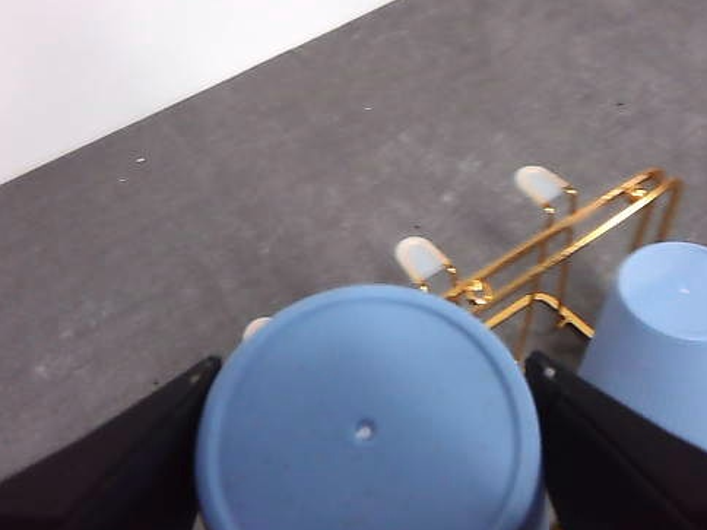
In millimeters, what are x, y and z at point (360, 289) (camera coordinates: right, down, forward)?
(1, 4, 116)

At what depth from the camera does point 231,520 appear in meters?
0.096

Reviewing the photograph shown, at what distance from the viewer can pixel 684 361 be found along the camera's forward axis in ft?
0.918

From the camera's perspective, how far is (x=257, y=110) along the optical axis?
64.1cm

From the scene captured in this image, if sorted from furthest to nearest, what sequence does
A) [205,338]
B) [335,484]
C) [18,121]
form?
[18,121] > [205,338] > [335,484]

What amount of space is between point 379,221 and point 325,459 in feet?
1.441

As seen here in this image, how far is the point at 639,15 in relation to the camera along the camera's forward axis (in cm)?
65.3

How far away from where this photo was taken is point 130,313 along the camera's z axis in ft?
1.676

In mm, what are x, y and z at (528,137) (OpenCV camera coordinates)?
(152, -111, 569)

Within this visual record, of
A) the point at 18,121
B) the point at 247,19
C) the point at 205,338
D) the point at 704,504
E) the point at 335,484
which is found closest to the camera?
the point at 704,504

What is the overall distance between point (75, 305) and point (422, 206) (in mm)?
283

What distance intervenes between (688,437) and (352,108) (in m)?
0.418

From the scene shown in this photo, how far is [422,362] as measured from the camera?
0.107 metres

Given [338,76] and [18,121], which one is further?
[338,76]

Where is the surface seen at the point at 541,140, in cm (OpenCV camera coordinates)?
(16.2, -10.7, 56.5)

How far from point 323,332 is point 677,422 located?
0.834 ft

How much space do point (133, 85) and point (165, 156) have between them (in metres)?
0.080

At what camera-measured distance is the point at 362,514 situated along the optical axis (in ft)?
0.311

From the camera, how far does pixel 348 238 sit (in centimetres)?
52.6

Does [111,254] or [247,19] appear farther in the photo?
[247,19]

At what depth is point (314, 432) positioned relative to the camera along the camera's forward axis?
0.336 ft

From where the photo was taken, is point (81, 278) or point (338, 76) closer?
point (81, 278)

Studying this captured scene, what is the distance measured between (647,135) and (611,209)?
0.093 m
